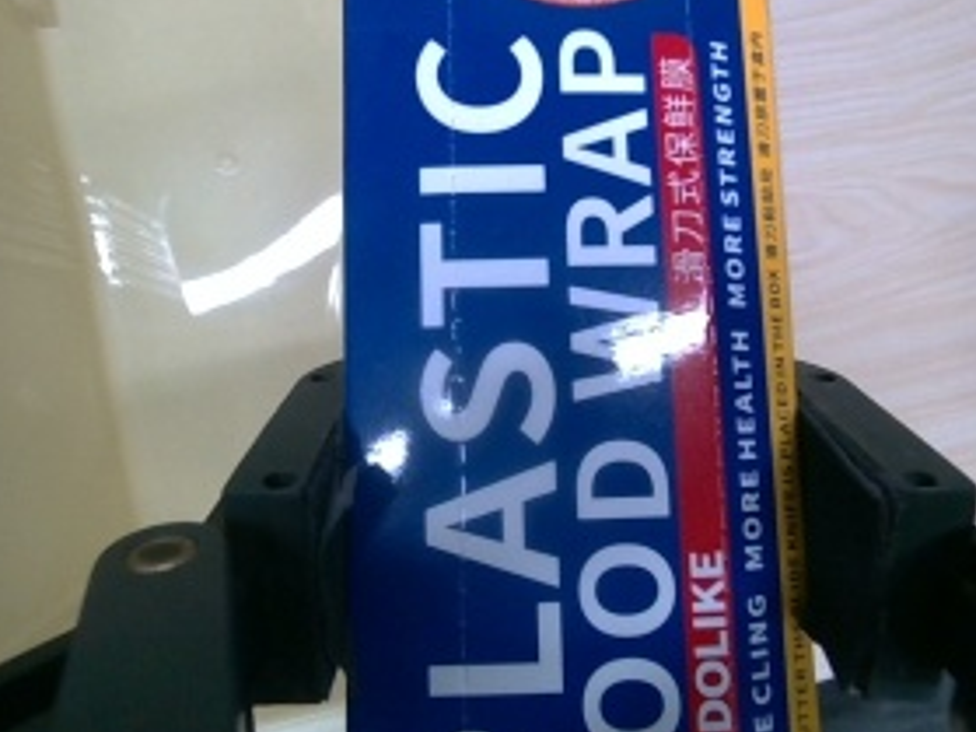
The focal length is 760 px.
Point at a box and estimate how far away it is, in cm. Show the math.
Position in the image: (582, 653)
Edge pixels: (347, 365), (791, 361)
Size in pixels = sqrt((791 - 347)^2 + (365 - 361)^2) = 444 px
Physical size ≈ 5.1 cm
Depth = focal length * physical size / size in pixels = 760 * 5.1 / 444 = 8.7 cm
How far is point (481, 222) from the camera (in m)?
0.09
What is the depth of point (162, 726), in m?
0.05
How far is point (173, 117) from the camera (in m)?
0.35
